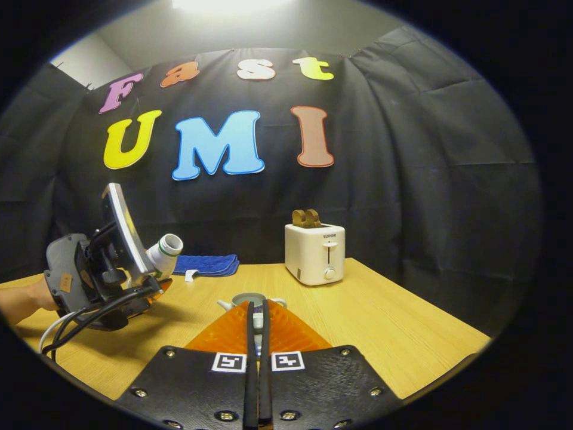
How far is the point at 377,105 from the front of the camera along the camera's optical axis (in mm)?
659

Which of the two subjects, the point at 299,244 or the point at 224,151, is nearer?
the point at 299,244

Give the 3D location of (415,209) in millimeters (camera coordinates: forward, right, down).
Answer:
(537, 442, -25)

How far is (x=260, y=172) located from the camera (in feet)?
2.236

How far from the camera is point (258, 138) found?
0.685m

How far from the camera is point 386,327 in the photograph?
0.228 m

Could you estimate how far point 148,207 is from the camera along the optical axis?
610mm

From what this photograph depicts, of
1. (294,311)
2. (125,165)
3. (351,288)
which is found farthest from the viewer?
(125,165)

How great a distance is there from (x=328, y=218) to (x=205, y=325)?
1.931 feet

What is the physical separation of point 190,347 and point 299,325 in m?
0.064

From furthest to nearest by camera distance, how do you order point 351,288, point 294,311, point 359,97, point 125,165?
point 359,97, point 125,165, point 351,288, point 294,311

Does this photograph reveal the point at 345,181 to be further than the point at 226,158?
Yes

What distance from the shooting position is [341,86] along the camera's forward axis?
0.740m

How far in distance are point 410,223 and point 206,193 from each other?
738 mm

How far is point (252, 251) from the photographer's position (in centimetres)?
68.8

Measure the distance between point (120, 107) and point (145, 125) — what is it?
0.341 metres

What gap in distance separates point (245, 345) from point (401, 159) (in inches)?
29.72

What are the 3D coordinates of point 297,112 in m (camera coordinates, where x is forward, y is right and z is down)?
(0.714, 0.068, -0.500)

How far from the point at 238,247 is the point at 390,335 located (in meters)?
0.597

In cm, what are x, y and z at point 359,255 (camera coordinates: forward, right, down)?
(69.3, 29.0, 17.3)

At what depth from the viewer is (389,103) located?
598mm

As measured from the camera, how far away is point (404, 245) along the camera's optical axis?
563 mm

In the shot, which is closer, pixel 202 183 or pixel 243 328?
pixel 243 328
